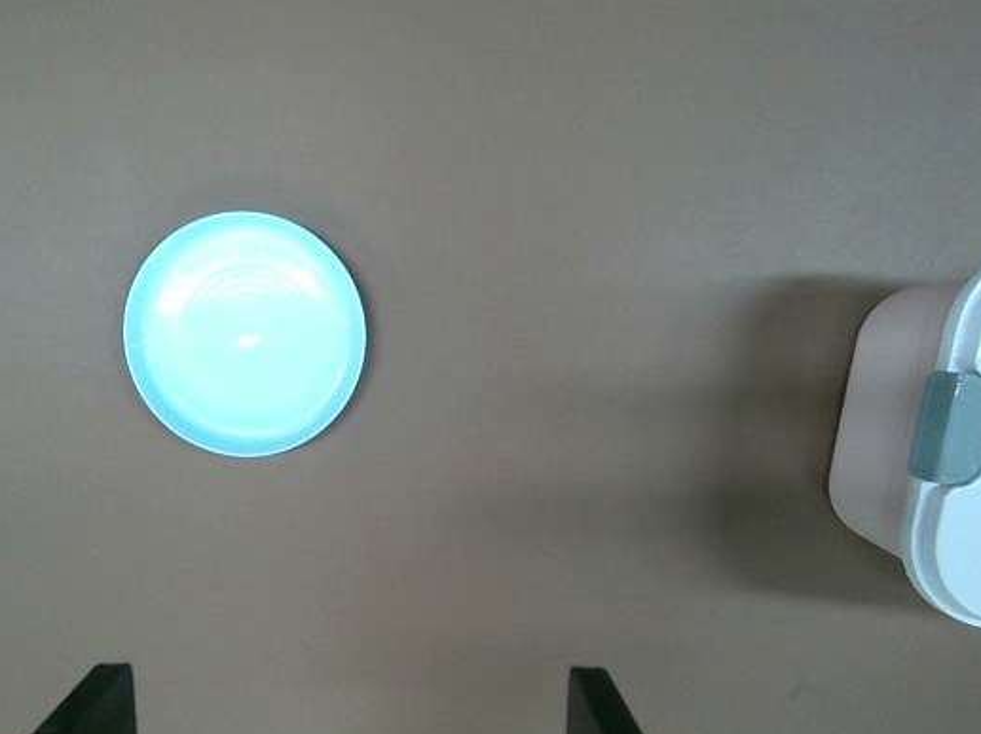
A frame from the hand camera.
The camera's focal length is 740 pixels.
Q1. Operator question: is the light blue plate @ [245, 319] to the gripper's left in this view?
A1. yes

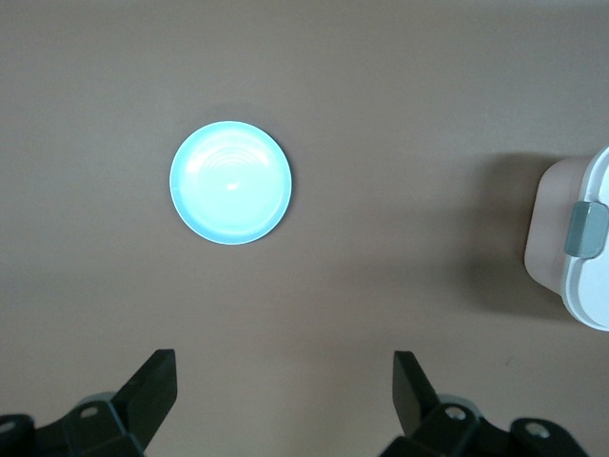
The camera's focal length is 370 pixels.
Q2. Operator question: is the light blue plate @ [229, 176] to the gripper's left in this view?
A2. yes

